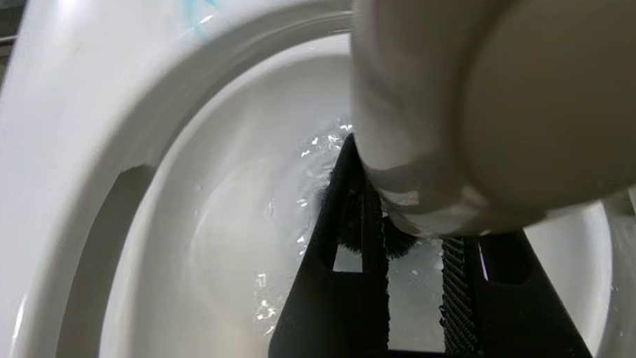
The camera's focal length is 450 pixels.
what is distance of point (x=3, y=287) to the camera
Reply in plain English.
Approximately 21.4 cm.
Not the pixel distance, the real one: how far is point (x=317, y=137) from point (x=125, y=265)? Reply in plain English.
I get 14.2 cm.
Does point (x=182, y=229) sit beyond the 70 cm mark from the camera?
no
